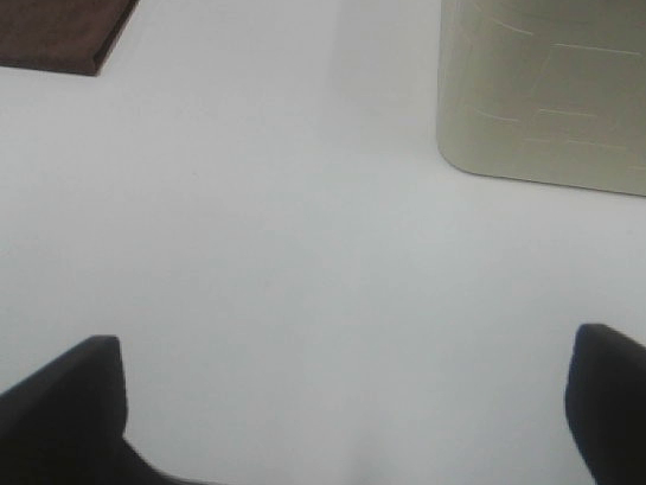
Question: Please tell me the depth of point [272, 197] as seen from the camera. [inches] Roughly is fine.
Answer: 16 in or so.

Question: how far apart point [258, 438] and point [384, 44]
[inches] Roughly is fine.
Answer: The distance is about 13 in.

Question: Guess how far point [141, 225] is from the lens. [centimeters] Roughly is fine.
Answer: Approximately 39 cm.

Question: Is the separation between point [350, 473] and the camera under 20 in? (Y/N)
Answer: Y.

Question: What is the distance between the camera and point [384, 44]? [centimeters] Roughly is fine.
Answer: About 49 cm from the camera.

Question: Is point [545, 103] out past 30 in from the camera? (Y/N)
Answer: N.

